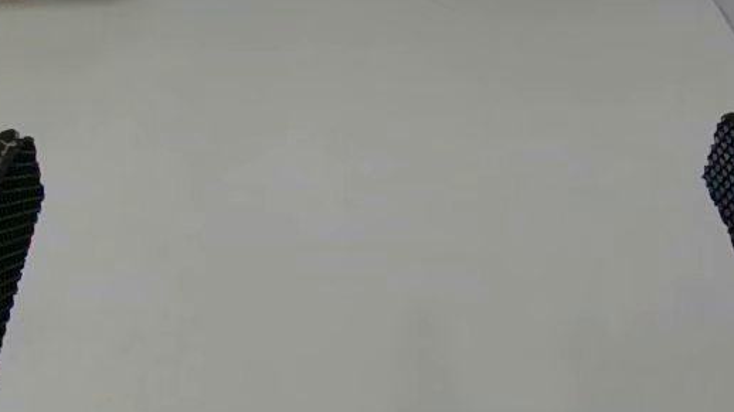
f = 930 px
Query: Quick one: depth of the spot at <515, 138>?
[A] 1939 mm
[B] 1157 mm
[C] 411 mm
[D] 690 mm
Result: C
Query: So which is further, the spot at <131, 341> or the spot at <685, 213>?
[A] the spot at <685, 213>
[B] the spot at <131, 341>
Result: A
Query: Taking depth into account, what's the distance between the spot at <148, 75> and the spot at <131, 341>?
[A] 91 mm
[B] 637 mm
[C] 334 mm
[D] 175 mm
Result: D
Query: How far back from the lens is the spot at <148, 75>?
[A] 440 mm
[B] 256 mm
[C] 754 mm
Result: A
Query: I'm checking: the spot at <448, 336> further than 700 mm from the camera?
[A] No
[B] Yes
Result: A
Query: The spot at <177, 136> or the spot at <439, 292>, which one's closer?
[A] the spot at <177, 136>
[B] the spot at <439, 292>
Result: B
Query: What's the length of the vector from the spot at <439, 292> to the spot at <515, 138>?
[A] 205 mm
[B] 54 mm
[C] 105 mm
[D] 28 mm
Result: C
